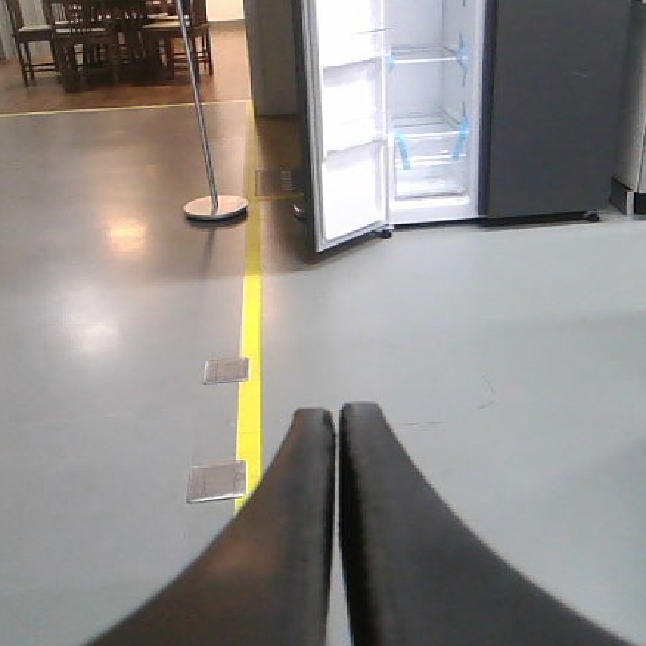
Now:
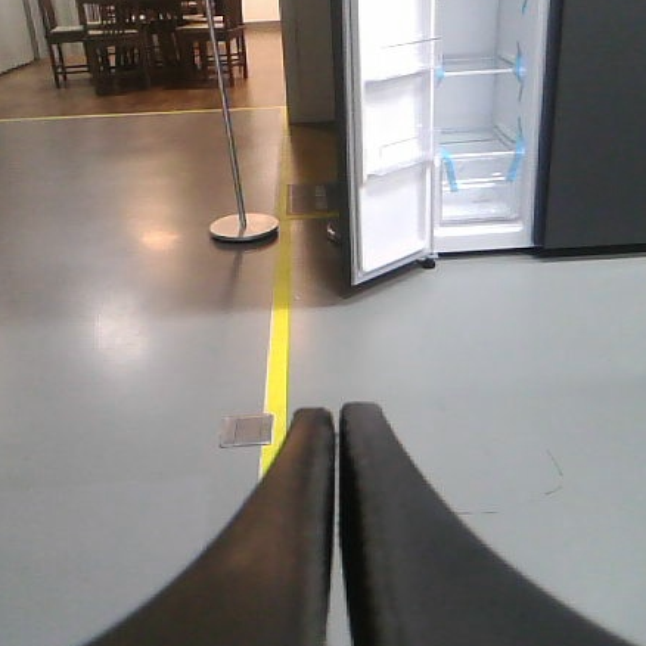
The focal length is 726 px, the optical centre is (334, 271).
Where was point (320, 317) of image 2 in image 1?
[289, 281]
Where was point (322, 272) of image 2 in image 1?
[289, 244]
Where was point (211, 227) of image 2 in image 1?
[185, 208]
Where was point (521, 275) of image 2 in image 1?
[468, 241]
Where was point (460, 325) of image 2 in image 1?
[413, 283]
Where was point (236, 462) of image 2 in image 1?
[217, 395]
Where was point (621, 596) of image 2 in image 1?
[538, 477]
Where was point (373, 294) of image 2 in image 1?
[336, 260]
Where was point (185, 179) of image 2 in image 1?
[157, 167]
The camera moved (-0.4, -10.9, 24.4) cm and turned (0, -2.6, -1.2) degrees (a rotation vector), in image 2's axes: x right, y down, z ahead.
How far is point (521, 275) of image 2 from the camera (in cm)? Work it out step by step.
Same point in image 1: (468, 241)
Lens distortion: small
Corrected for the turn = (468, 241) rotated by (0, 2.6, 1.2) degrees = (503, 244)
Parallax in y = 244 - 275 = -31 px
Pixels from centre = 244 - 271 = -27 px
Depth = (focal length * move down - pixels from centre * move ahead) / parallax = (726 * (-10.9) - (-27) * 24.4) / (-31) = (-7913.4 - (-658.8)) / (-31) = -7254.6 / (-31) = 234.0 cm
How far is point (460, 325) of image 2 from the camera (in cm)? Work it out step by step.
Same point in image 1: (413, 283)
Lens distortion: small
Corrected for the turn = (413, 283) rotated by (0, 2.6, 1.2) degrees = (446, 285)
Parallax in y = 285 - 325 = -40 px
Pixels from centre = 285 - 271 = 14 px
Depth = (focal length * move down - pixels from centre * move ahead) / parallax = (726 * (-10.9) - 14 * 24.4) / (-40) = (-7913.4 - 341.6) / (-40) = -8255 / (-40) = 206.4 cm
